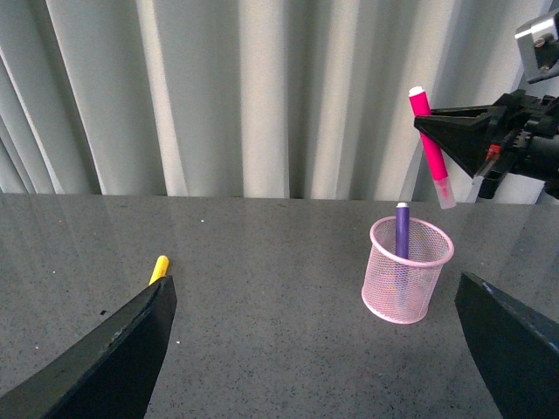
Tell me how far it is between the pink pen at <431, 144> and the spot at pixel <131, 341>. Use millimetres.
314 millimetres
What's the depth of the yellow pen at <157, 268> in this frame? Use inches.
18.2 inches
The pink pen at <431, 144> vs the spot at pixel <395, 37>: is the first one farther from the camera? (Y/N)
N
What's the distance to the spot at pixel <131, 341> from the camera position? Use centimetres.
7.5 centimetres
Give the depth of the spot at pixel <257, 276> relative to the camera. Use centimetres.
47.3 centimetres
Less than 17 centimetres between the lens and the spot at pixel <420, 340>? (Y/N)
N
